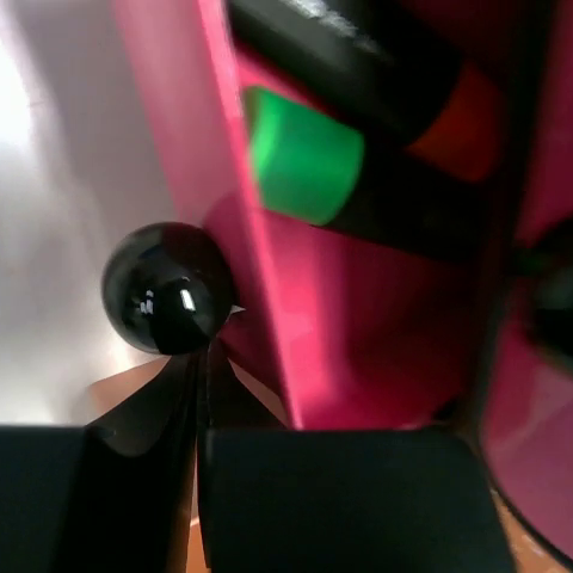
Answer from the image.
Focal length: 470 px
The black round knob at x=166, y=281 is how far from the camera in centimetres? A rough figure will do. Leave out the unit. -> 10
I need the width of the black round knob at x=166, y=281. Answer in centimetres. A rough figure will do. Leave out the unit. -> 3
